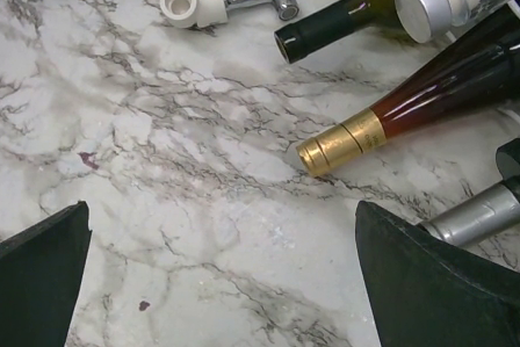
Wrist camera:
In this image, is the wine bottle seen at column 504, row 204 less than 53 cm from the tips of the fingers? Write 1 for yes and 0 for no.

1

